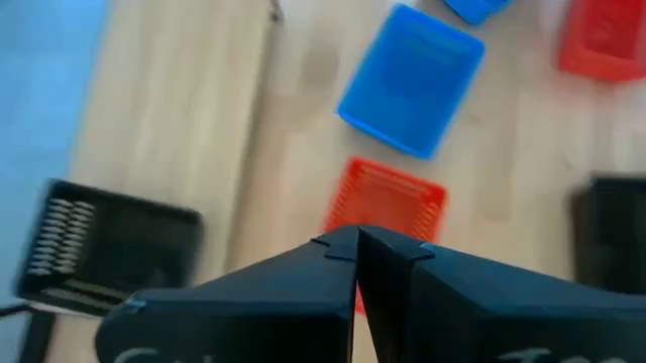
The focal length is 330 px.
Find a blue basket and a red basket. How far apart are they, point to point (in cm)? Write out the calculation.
Blue basket: pixel (407, 89), depth ≈ 43.0 cm
Red basket: pixel (389, 200), depth ≈ 40.9 cm
Gap in the image plane ≈ 14.8 cm
Depth gap = 43.0 − 40.9 = 2.1 cm
Total distance = √(gap in the image plane² + depth gap²) = √(14.8² + 2.1²) = 14.9 cm
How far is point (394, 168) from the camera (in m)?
0.42
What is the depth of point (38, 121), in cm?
123.1
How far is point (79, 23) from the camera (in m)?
1.31
